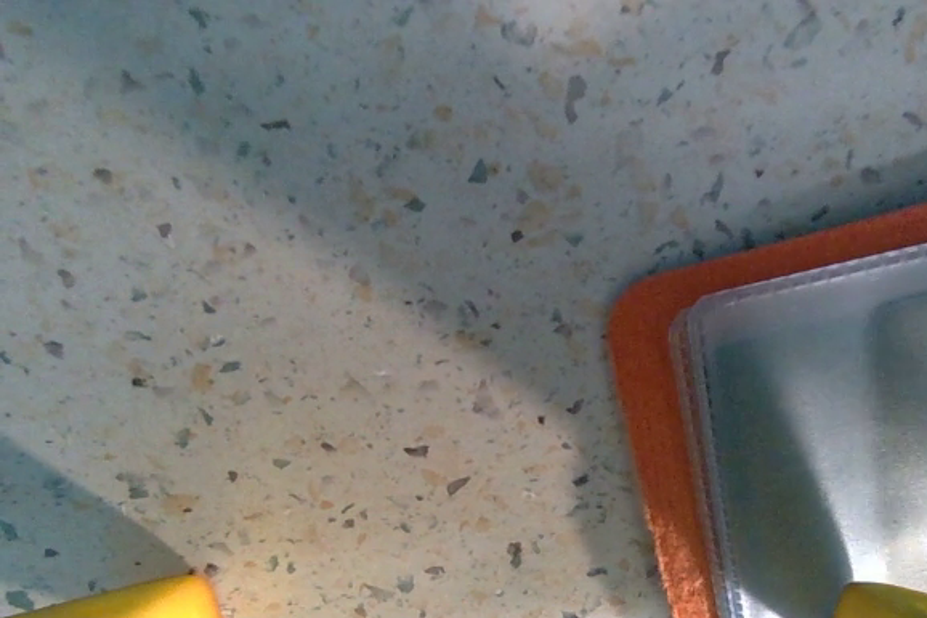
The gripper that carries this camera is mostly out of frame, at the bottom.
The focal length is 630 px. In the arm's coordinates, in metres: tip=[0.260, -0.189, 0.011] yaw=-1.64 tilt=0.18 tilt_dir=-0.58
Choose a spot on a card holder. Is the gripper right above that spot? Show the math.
Card holder: at (650, 483)
Spot straight below the gripper: (520, 603)
Error right in the picture ~ 0.019 m
Error up in the picture ~ 0.021 m
Picture right, in the arm's axes = (cos(yaw), sin(yaw)) = (cos(-1.64), sin(-1.64)) = (-0.069, -0.998)
Picture up, in the arm's axes = (-sin(yaw), cos(yaw)) = (0.998, -0.069)
Move = error right * picture right + error up * picture up = 0.019 * (-0.069, -0.998) + 0.021 * (0.998, -0.069) = (0.020, -0.020) m
Target = tip + move = (0.260, -0.189) + (0.020, -0.020) = (0.280, -0.209) m
Length of the move = sqrt(0.020**2 + (-0.020)**2) = 0.028 m
Lined up (within 0.02 m)? 0.028 >= 0.02, so no
